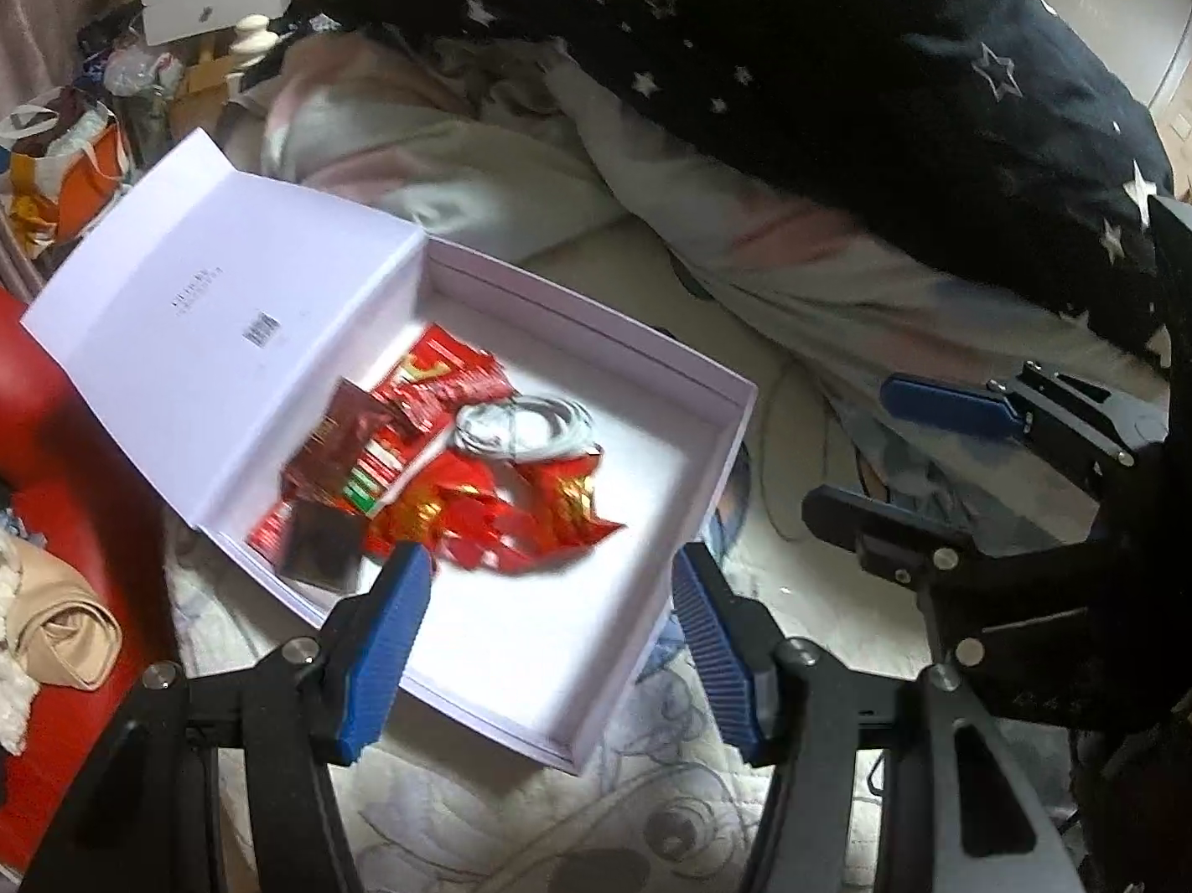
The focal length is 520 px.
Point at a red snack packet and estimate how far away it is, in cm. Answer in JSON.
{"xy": [567, 520], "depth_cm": 26.2}
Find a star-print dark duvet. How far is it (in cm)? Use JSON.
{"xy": [847, 59], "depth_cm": 19.4}
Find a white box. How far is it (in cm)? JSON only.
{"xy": [152, 304], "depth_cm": 27.8}
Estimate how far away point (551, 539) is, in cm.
26.3
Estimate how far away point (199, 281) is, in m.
0.285
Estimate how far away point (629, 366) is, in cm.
31.5
